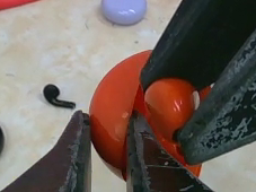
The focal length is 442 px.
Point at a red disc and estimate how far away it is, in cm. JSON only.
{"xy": [113, 105], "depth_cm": 14.3}
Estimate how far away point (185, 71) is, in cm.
11.7
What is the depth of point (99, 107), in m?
0.14
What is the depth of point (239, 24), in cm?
11.4
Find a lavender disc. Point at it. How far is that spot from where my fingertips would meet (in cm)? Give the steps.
Where the fingertips would meet: pixel (111, 125), depth ≈ 14.9 cm
Lavender disc: pixel (124, 4), depth ≈ 46.8 cm
Forward = object depth − fingertip depth = 46.8 − 14.9 = 31.9 cm
Right of the fingertips ≈ 1.6 cm
Down from the fingertips ≈ -8.6 cm
Straight-line distance = √(forward² + right² + down²) = √(31.9² + 1.6² + (-8.6)²) = 33.1 cm
